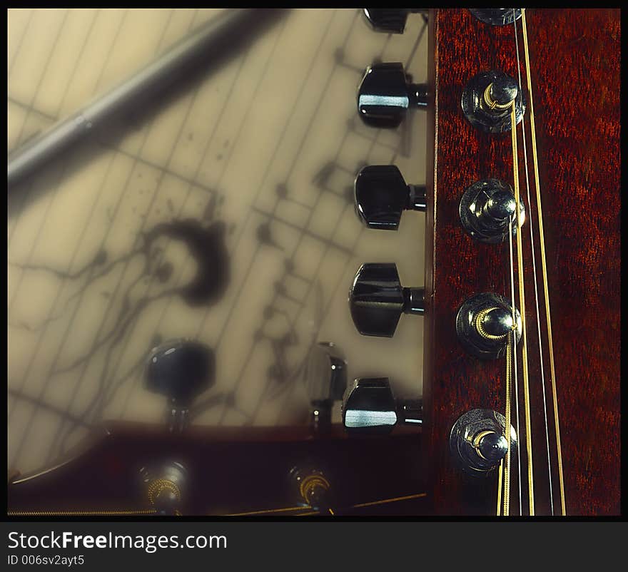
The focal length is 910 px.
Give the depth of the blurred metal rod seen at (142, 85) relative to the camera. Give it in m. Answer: Its depth is about 0.262 m.
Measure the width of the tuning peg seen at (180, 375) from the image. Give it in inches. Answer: I'd say 0.8 in.
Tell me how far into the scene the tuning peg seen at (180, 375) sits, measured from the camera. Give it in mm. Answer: 261 mm, roughly.
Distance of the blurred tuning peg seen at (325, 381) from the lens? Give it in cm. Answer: It's about 26.0 cm away.
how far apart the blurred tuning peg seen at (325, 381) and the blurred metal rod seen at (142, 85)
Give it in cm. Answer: 9.9 cm
